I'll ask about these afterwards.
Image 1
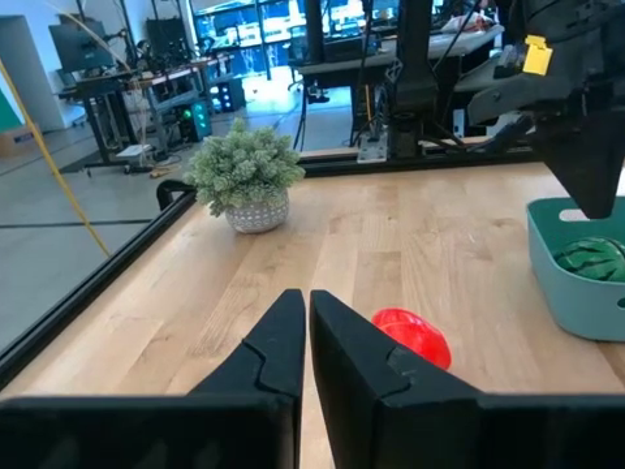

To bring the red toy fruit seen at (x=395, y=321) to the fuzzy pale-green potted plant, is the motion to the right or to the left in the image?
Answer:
Left
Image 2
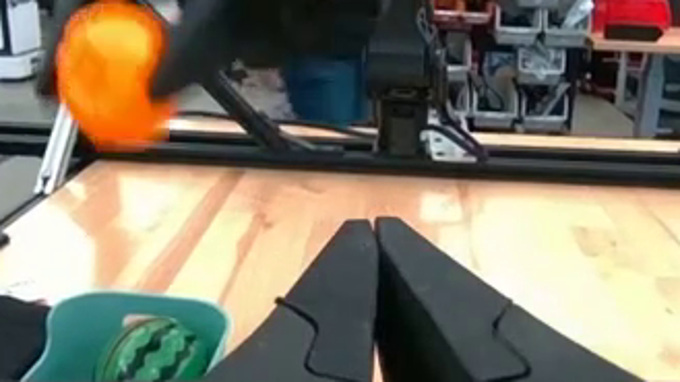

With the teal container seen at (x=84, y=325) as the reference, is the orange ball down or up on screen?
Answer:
Up
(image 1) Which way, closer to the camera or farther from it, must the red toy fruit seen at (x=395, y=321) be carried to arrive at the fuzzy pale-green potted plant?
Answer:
Farther
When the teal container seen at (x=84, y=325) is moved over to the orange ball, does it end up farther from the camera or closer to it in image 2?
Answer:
Closer
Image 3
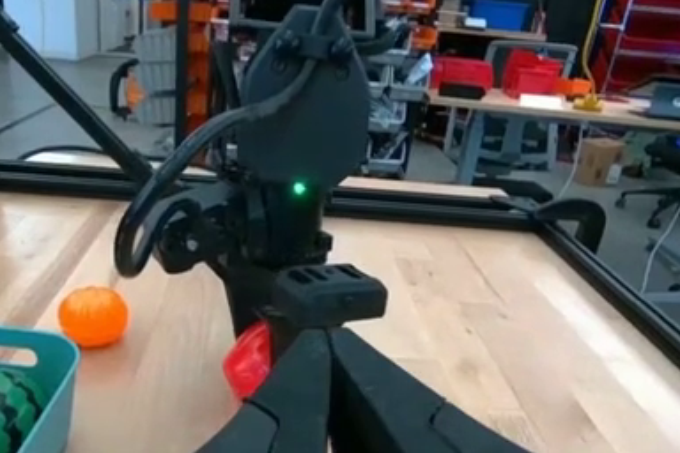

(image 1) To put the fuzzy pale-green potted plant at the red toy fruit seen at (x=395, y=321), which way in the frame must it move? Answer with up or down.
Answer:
Down
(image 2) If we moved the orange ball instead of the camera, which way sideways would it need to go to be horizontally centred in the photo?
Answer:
Right
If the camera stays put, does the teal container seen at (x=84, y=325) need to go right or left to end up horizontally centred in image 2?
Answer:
Right
